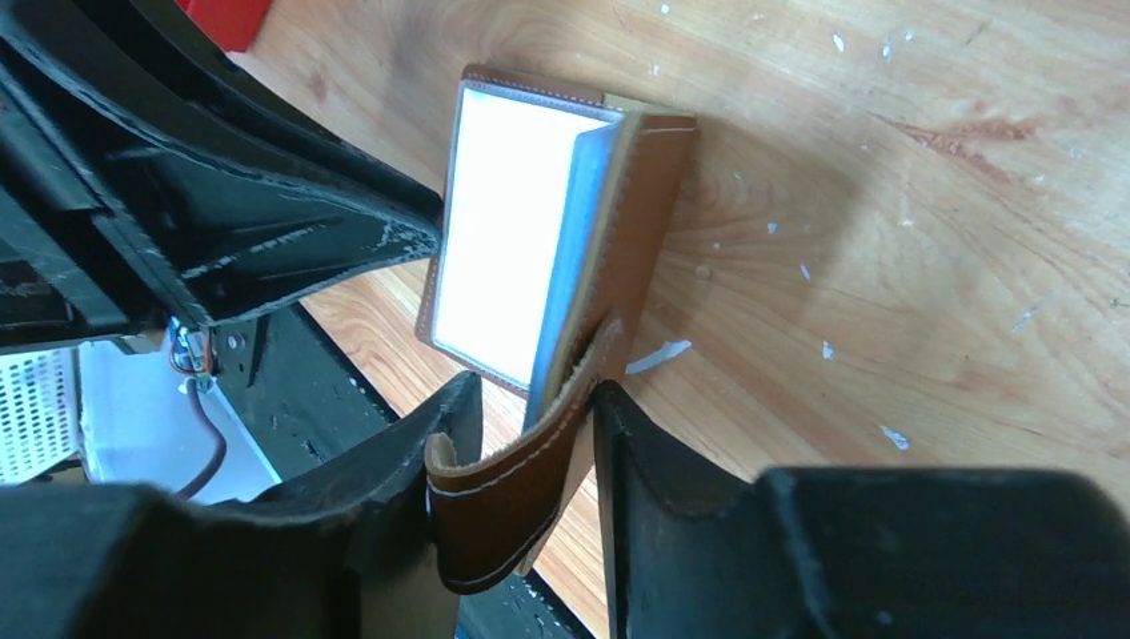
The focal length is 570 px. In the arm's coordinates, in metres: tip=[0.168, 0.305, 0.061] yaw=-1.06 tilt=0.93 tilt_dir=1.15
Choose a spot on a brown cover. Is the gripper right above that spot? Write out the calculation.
Brown cover: pixel (500, 498)
Where the gripper would land: (628, 352)
Error right in the image ~ 0.027 m (measured in the arm's xy plane; from this camera angle, the point appears left of the landing spot)
Error up in the image ~ -0.006 m
Image right, in the arm's axes = (cos(yaw), sin(yaw)) = (cos(-1.06), sin(-1.06)) = (0.489, -0.872)
Image up, in the arm's axes = (-sin(yaw), cos(yaw)) = (0.872, 0.489)
Move = error right * image right + error up * image up = 0.027 * (0.489, -0.872) + (-0.006) * (0.872, 0.489) = (0.008, -0.026) m
New position = tip + move = (0.168, 0.305) + (0.008, -0.026) = (0.176, 0.279) m
Distance to move = sqrt(0.008**2 + (-0.026)**2) = 0.027 m
Lined up (within 0.02 m)? 0.027 >= 0.02, so no
